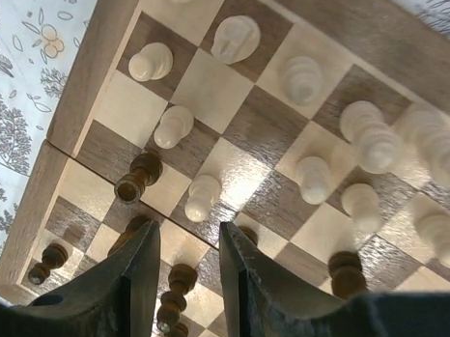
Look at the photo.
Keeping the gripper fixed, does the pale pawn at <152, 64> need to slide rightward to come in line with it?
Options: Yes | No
Yes
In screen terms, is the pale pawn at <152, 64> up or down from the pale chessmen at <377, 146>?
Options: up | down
up
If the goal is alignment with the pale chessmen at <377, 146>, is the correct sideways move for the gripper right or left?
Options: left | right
right
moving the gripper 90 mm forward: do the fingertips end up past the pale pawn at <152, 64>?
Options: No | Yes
Yes
